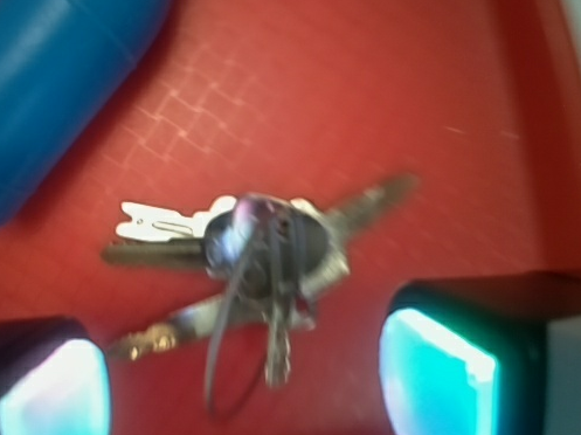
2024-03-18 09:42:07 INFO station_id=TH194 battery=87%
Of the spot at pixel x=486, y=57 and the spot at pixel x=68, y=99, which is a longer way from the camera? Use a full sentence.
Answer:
As for the spot at pixel x=486, y=57 and the spot at pixel x=68, y=99, the farther away is the spot at pixel x=486, y=57.
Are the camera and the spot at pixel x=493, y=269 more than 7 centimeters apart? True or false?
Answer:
true
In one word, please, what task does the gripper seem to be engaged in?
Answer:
Grasping
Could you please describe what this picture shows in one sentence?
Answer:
A slightly blurry bunch of metal keys lies on a red surface, with a smooth blue rounded object in the upper left corner and two dark, shiny gripper fingers at the bottom.
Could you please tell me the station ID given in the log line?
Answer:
The station ID is TH194.
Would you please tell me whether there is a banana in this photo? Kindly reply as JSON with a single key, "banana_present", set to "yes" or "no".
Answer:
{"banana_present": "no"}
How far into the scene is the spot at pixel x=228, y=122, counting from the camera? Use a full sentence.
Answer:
By my estimate, the spot at pixel x=228, y=122 is 11.0 centimeters from the camera.
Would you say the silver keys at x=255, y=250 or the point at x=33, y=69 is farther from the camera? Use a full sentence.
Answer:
Seen from the camera, of the silver keys at x=255, y=250 and the point at x=33, y=69 the further one is the silver keys.
